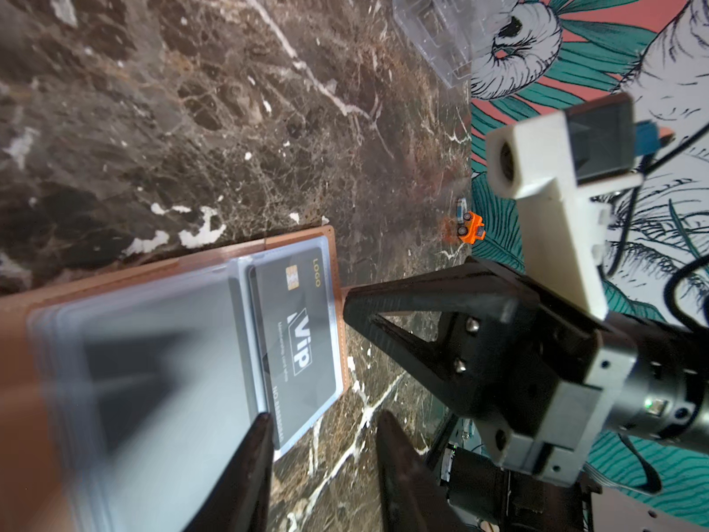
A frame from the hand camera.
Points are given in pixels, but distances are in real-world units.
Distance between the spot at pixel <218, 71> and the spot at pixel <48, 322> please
107 mm.
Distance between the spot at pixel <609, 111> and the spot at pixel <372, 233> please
151 mm.
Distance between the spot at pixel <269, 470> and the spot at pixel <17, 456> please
67 mm.
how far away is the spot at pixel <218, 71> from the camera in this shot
121 mm.
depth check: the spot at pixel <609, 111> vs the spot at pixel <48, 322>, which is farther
The spot at pixel <609, 111>.
